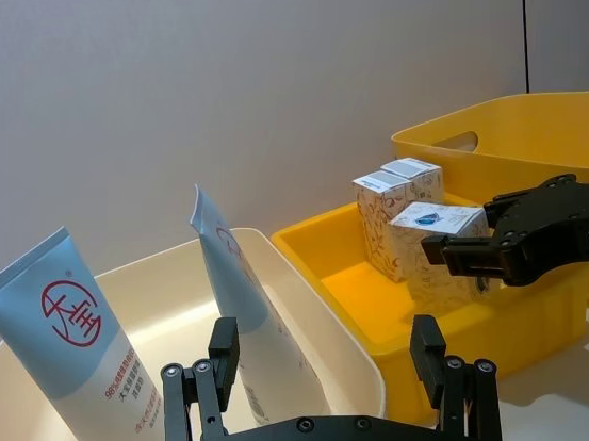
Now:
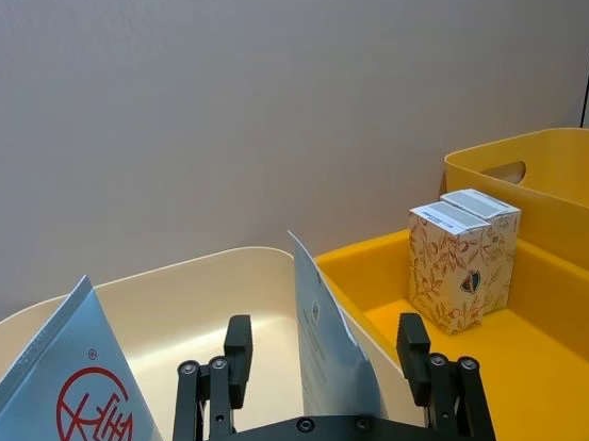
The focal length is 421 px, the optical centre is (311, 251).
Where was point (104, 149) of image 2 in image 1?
[100, 162]
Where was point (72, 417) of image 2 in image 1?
[53, 304]
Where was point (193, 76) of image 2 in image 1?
[161, 96]
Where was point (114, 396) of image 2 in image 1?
[86, 302]
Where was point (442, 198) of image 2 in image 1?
[381, 168]
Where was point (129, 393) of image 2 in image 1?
[98, 303]
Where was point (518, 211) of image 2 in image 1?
[438, 168]
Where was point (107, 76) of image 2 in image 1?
[95, 105]
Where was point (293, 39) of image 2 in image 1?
[238, 56]
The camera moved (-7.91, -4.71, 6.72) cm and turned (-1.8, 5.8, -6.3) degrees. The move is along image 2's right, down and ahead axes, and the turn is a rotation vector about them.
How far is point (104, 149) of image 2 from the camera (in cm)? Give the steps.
Same point in image 1: (100, 162)
Lens distortion: small
Corrected for the turn = (100, 162) rotated by (1.8, -5.8, 6.3) degrees = (54, 116)
Disparity in x = 54 - 104 = -50 px
Pixels from centre = 54 - 311 = -257 px
Depth = (focal length * move right - pixels from centre * move ahead) / disparity = (421 * (-7.91) - (-257) * 6.72) / (-50) = (-3330.11 - (-1727.04)) / (-50) = -1603.07 / (-50) = 32.1 cm
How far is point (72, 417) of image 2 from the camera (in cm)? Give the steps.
Same point in image 1: (53, 304)
Lens distortion: small
Corrected for the turn = (53, 304) rotated by (1.8, -5.8, 6.3) degrees = (-13, 261)
Disparity in y = 261 - 417 = -156 px
Pixels from centre = 261 - 251 = 10 px
Depth = (focal length * move down - pixels from centre * move ahead) / disparity = (421 * (-4.71) - 10 * 6.72) / (-156) = (-1982.91 - 67.2) / (-156) = -2050.11 / (-156) = 13.1 cm
